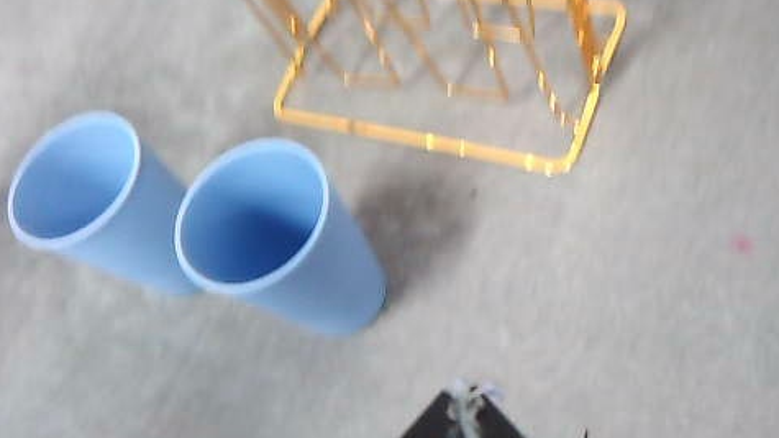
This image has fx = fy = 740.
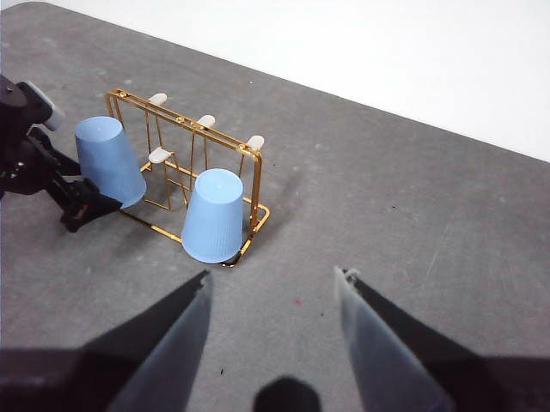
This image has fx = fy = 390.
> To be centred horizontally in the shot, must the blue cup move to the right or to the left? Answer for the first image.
right
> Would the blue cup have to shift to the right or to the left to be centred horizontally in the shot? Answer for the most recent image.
right
